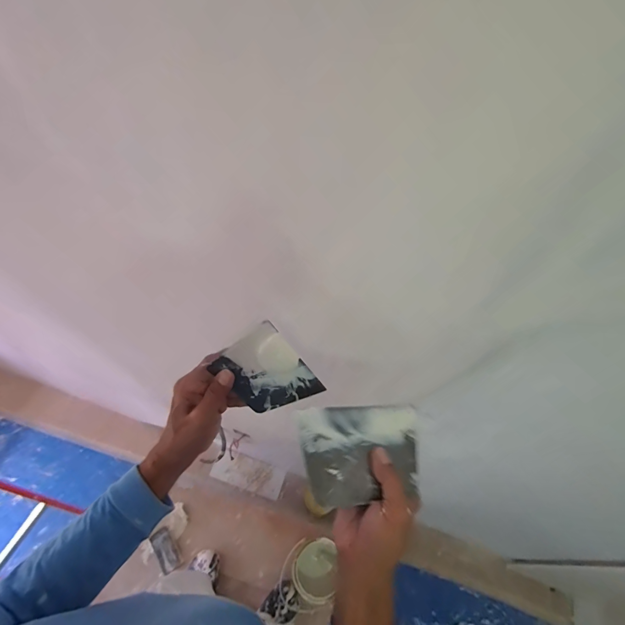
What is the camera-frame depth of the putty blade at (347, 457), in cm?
37.6
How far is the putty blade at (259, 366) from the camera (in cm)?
44.2
